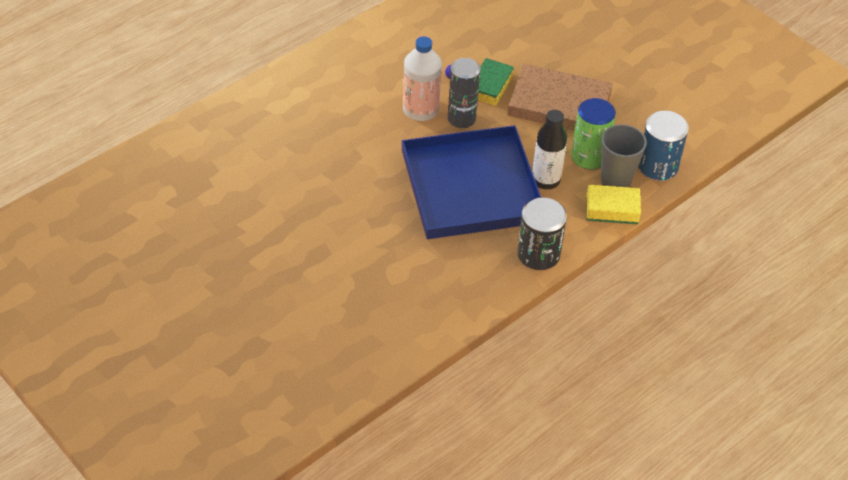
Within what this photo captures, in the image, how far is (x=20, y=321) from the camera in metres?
2.341

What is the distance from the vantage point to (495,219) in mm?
2481

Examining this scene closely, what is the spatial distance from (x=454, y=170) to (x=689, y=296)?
96.3 cm

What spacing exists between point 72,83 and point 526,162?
62.74 inches

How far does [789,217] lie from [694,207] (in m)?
0.229

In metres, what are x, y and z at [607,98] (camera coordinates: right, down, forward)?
(0.341, -0.263, 2.681)

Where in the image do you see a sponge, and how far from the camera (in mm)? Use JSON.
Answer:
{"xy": [493, 80], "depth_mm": 2703}

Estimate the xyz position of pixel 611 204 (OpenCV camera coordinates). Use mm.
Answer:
(325, -62, 2504)

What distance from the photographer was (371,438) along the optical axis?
3052 millimetres

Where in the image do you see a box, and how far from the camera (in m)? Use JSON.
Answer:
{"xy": [553, 93], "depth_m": 2.685}

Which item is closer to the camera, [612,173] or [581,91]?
[612,173]

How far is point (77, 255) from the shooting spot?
243.4 cm

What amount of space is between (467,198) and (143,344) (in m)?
0.621

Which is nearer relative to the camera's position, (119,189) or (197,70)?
(119,189)

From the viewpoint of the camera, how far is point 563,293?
3.320 m

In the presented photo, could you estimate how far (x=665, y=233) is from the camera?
11.313 ft

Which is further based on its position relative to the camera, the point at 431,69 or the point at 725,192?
the point at 725,192

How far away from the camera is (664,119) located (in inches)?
99.72

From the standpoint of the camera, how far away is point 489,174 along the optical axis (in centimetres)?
258.0
